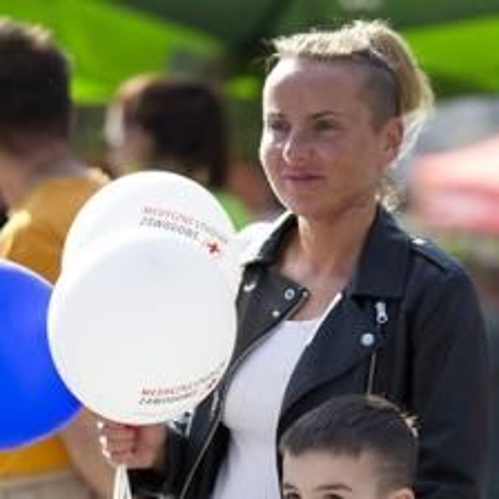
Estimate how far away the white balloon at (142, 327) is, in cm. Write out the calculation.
Edges: (142, 229), (142, 426)
Physical size ≈ 29.0 cm
Apparent size = 426 - 229 = 197 px
Focal length ≈ 4890 px
Depth = focal length × physical size / apparent size = 4890 × 29.0 / 197 = 719.8 cm
